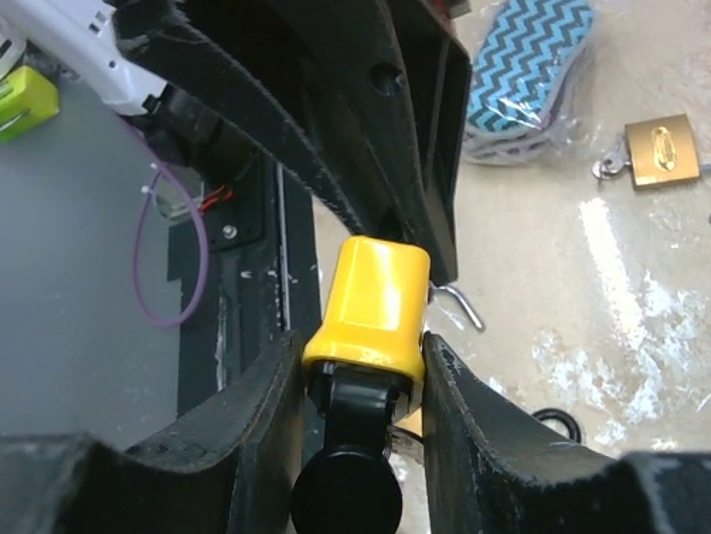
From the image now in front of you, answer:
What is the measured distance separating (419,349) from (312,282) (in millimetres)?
393

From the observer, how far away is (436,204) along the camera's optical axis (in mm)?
185

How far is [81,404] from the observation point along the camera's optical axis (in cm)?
56.5

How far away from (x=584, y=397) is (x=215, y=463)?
38.6 cm

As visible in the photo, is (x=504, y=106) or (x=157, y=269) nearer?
(x=504, y=106)

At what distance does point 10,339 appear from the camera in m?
0.643

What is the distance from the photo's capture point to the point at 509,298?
1.455 feet

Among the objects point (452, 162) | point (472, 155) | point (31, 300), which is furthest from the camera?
point (31, 300)

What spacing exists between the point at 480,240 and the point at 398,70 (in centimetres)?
34.2

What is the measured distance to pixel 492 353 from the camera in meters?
0.432

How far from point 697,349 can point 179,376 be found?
0.437 metres

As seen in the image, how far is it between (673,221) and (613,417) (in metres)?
0.156

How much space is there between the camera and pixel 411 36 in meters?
0.170

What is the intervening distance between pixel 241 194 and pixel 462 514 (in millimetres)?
528

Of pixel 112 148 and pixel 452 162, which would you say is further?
pixel 112 148

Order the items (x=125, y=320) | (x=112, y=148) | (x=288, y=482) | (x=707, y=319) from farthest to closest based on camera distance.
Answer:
(x=112, y=148) → (x=125, y=320) → (x=707, y=319) → (x=288, y=482)

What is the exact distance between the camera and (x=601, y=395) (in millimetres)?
391

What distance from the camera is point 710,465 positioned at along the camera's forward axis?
32 millimetres

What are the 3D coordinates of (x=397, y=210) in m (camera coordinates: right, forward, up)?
(0.013, 0.176, 0.018)

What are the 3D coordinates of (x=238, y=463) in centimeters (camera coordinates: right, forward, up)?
(-1.5, 7.1, -2.5)

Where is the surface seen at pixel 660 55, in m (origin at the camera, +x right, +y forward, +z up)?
(0.262, 0.470, 0.181)

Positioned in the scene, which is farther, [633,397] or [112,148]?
[112,148]

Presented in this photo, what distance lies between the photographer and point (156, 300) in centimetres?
58.0
